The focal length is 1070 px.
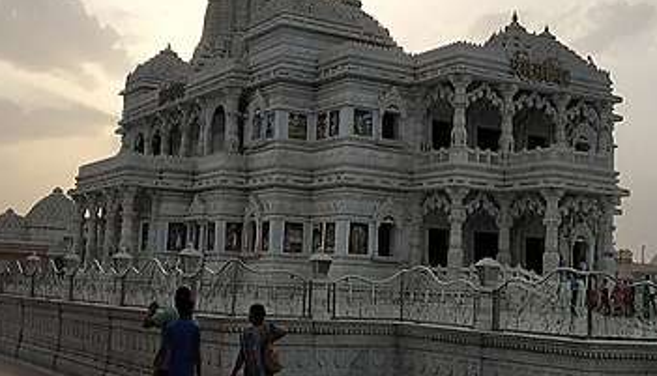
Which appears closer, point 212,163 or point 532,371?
point 532,371

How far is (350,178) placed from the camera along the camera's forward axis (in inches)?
1475

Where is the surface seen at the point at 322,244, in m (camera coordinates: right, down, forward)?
(-0.19, 2.01, 38.69)

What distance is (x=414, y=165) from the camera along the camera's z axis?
38.9m

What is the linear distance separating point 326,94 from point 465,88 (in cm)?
535

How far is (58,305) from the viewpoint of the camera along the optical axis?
2220cm

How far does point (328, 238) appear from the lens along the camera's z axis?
38295mm

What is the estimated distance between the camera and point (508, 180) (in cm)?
3734

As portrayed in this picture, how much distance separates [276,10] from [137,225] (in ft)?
37.1

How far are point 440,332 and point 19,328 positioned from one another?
12.5 metres

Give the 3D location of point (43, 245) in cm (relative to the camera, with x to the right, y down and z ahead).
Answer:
(-2017, 410, 7722)

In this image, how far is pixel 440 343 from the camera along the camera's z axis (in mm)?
15857

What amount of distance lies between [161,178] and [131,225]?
8.06 feet

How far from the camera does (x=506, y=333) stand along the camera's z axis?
570 inches

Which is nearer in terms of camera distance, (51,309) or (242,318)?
(242,318)

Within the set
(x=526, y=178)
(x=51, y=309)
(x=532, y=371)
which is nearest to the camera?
(x=532, y=371)

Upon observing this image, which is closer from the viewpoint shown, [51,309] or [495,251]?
[51,309]

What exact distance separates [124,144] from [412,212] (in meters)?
22.8

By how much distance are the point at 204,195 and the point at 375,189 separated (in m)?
8.35

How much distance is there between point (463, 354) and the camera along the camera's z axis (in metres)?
15.3

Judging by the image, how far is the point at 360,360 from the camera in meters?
16.6

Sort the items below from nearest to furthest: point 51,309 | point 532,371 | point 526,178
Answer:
point 532,371 → point 51,309 → point 526,178

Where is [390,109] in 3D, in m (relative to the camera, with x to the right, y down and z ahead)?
(2.28, -2.89, 39.31)
